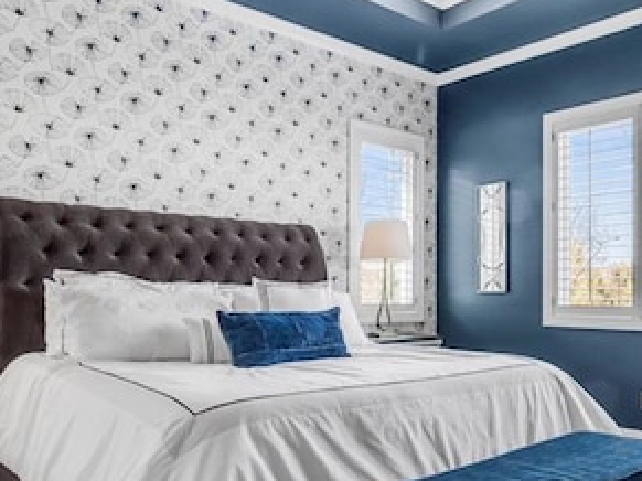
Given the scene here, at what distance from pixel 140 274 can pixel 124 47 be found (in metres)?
1.36

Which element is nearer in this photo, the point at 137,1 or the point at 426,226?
the point at 137,1

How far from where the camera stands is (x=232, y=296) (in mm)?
3768

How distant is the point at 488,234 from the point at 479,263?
0.24 metres

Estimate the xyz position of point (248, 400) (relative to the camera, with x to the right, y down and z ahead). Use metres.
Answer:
(-0.21, 0.48, 2.04)

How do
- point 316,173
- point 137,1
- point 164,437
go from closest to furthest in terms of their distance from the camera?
point 164,437
point 137,1
point 316,173

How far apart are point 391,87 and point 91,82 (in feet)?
7.92

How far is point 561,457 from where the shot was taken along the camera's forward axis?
7.15 feet

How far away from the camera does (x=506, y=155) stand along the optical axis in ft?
17.4

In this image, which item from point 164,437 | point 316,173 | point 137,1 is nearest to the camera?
point 164,437

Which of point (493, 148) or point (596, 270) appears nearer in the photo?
point (596, 270)

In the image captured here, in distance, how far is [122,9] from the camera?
14.0 feet

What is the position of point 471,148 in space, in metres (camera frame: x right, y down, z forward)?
(1.26, -0.75, 5.61)

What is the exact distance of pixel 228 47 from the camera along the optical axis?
470 centimetres

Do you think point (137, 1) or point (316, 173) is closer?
point (137, 1)

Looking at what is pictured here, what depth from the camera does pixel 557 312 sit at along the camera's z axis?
189 inches

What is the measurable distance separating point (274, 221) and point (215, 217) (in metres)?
0.50

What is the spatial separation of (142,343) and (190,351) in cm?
22

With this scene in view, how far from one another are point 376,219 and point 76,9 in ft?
8.01

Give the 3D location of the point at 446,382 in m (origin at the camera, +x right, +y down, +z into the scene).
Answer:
(0.48, 0.54, 2.51)

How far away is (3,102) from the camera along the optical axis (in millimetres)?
3833

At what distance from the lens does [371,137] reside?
5.44m

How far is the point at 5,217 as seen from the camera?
3.63 m
